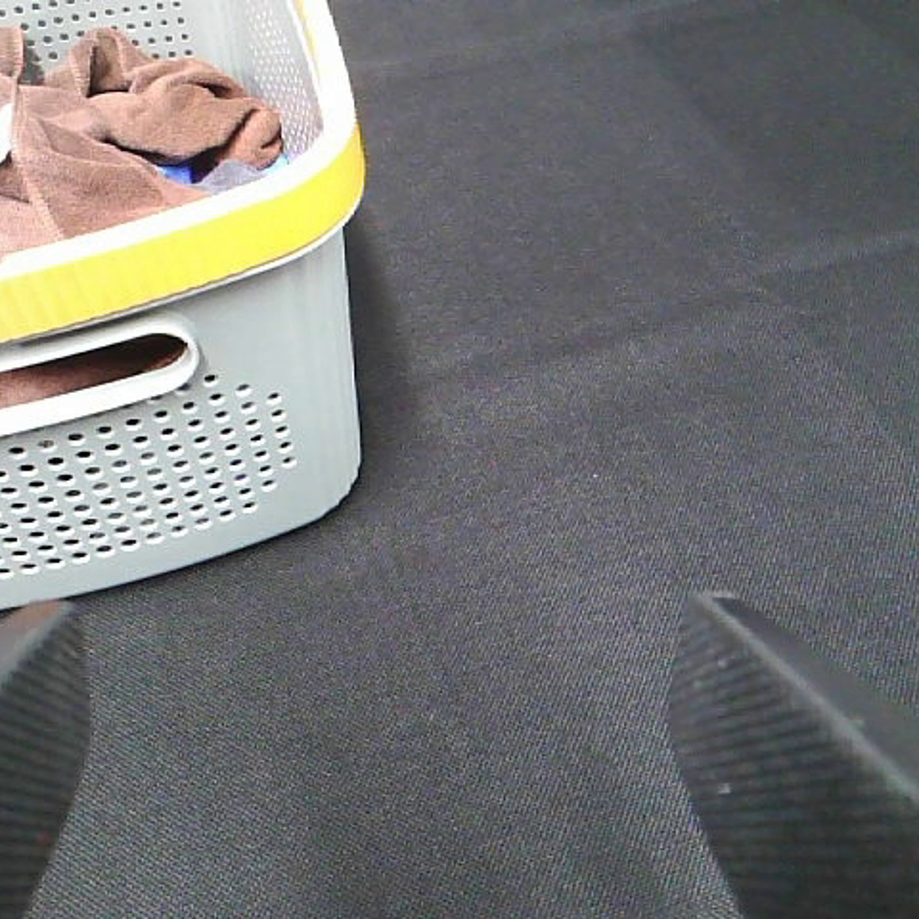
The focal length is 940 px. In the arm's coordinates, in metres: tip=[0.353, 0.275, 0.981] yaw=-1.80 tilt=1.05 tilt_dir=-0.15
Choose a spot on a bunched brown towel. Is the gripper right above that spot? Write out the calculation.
Bunched brown towel: pixel (77, 161)
Spot straight below the gripper: below the image
Offset right in the image ≈ -0.148 m
Offset up in the image ≈ 0.305 m
Image right, in the arm's axes = (cos(yaw), sin(yaw)) = (cos(-1.80), sin(-1.80)) = (-0.227, -0.974)
Image up, in the arm's axes = (-sin(yaw), cos(yaw)) = (0.974, -0.227)
Move = offset right × image right + offset up × image up = -0.148 × (-0.227, -0.974) + 0.305 × (0.974, -0.227) = (0.331, 0.075) m
New position = tip + move = (0.353, 0.275) + (0.331, 0.075) = (0.684, 0.350) m
Distance to move = √(0.331² + 0.075²) = 0.339 m
Lined up (within 0.02 m)? 0.339 ≥ 0.02, so no
